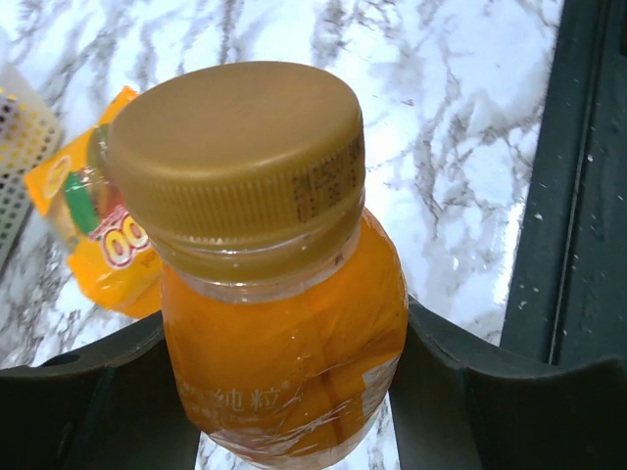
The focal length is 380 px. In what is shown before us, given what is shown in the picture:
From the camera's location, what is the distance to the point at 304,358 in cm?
7.3

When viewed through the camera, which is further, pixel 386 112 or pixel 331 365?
pixel 386 112

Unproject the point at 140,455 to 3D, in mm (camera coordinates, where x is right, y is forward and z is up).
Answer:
(-37, 80, -46)

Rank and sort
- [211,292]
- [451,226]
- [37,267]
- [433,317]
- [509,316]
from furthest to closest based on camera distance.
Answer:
[37,267]
[451,226]
[509,316]
[433,317]
[211,292]

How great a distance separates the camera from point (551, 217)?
0.968 ft

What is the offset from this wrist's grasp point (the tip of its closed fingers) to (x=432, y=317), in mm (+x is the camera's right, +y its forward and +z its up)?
(38, -46, -2)

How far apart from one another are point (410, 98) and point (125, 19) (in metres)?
0.35

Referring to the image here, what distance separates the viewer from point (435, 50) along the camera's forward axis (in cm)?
34.9

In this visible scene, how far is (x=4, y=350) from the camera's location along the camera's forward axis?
13.97 inches

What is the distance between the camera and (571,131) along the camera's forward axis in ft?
1.01

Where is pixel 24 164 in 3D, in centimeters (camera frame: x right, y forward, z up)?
(-28.1, 36.6, 7.2)

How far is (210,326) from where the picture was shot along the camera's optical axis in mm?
71

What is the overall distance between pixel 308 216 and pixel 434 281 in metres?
0.26

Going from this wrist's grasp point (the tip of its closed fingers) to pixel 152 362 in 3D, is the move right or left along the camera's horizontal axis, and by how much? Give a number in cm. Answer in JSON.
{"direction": "left", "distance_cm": 3.0}

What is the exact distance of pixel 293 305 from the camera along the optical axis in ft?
0.22

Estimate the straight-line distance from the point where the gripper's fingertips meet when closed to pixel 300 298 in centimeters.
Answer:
8.3

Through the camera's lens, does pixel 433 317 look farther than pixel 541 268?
No

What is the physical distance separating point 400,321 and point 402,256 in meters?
0.22

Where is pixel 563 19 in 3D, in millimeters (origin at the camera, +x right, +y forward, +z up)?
(218, 335, 195)

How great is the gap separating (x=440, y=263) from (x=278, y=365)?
248 millimetres

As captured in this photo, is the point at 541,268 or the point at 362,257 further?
the point at 541,268

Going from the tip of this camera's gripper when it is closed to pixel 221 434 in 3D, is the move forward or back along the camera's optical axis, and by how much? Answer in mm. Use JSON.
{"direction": "back", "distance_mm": 59}

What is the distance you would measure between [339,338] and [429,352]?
0.02 m

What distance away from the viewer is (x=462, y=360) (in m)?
0.07

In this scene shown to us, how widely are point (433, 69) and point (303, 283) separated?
1.117 feet

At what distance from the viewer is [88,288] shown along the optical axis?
0.896 feet

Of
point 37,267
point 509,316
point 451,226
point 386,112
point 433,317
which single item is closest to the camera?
point 433,317
